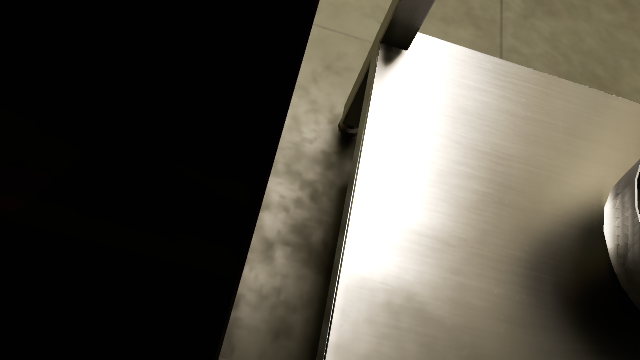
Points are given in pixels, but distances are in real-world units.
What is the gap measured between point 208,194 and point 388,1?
0.637 metres

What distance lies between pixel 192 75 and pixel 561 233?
40.5cm

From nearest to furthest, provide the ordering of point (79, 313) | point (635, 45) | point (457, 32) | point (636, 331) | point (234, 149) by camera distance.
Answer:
point (234, 149) < point (636, 331) < point (79, 313) < point (457, 32) < point (635, 45)

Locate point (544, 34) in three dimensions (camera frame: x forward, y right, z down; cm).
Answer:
(96.2, 43.6, -28.3)

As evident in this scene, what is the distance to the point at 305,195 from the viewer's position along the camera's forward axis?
68.3 centimetres

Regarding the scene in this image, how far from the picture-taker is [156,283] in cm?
58.5

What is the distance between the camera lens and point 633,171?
0.453m

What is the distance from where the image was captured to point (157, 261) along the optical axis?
0.594 metres

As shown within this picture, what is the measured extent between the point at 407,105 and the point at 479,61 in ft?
0.419

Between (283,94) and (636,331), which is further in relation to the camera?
(636,331)

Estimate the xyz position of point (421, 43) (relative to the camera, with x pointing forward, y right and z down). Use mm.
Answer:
(585, 120, -161)

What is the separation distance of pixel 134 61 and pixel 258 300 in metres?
0.389

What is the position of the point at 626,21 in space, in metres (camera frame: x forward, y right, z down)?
(1.043, 0.646, -0.334)

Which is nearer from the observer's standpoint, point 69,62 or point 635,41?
point 69,62

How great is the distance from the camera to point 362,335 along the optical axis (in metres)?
0.410

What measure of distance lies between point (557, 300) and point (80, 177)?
1.470 feet

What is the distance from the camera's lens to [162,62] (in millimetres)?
275

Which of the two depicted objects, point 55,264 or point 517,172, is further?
point 55,264

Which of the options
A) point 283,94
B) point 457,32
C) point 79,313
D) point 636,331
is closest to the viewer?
point 283,94

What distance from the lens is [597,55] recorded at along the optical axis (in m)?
0.969

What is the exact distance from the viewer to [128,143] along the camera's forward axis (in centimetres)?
36.1

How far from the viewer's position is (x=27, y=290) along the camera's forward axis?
55.1cm

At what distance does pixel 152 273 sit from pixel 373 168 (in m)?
0.298
